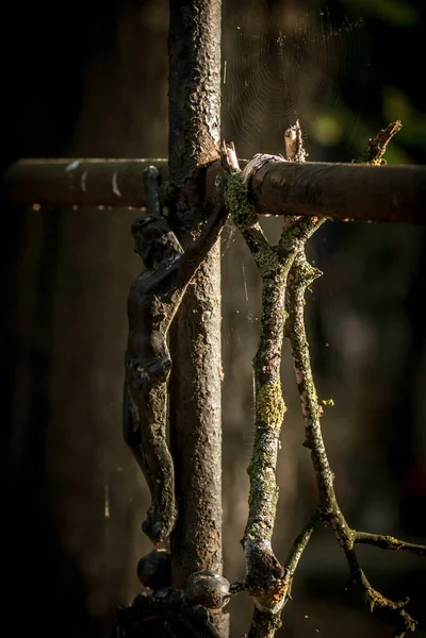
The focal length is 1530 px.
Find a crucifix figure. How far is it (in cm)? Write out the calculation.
Location: (156, 351)
Edges: (146, 533), (156, 169)
Span in pixels = sqrt((156 - 146)^2 + (533 - 169)^2) = 364 px
Actual span: about 30.0 cm
Distance from the camera = focal length * actual span / span in pixels = 1530 * 30.0 / 364 = 126.1 cm
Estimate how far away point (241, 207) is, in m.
1.208
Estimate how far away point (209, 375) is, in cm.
129.8
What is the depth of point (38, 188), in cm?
157.9
